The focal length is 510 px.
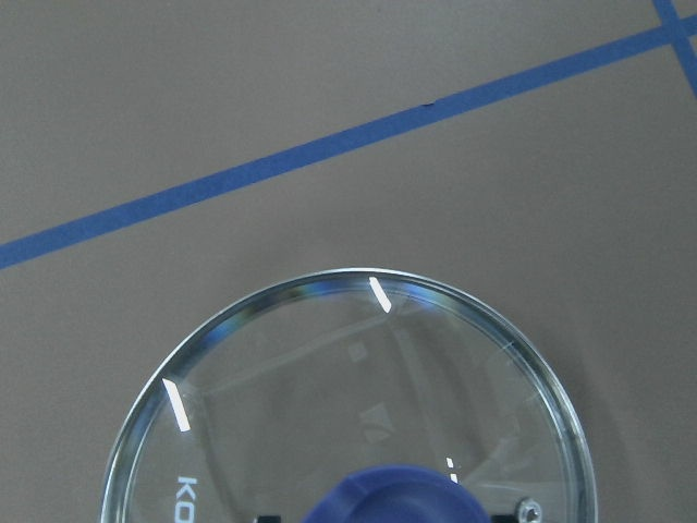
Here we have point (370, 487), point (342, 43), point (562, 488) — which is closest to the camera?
point (370, 487)

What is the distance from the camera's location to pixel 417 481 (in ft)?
0.529

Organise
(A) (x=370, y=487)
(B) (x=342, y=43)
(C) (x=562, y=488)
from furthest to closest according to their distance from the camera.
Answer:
1. (B) (x=342, y=43)
2. (C) (x=562, y=488)
3. (A) (x=370, y=487)

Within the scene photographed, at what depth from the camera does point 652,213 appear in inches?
9.53

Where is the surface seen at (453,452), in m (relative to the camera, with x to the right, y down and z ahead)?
(0.046, 0.083, 0.221)

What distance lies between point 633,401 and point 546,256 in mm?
77

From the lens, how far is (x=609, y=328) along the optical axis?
0.235 m

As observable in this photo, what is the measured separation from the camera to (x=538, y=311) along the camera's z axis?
0.765ft

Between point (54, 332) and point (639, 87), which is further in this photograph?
point (639, 87)

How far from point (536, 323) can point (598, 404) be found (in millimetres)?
46

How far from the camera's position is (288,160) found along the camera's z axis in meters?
0.232

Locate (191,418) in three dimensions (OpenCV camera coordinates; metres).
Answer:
(-0.066, 0.065, 0.213)

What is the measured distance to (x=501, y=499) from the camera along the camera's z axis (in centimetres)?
21.8

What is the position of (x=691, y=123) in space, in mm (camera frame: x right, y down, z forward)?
(169, -69, 248)

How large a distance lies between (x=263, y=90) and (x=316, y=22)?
4.3cm

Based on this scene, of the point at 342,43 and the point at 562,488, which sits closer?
the point at 562,488

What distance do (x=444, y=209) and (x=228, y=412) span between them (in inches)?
5.20

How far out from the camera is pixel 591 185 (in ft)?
0.792

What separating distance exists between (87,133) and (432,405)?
0.196m

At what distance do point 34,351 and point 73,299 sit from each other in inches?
1.07

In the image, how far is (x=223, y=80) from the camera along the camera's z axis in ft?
0.767

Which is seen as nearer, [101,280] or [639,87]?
[101,280]

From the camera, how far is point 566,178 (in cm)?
24.1
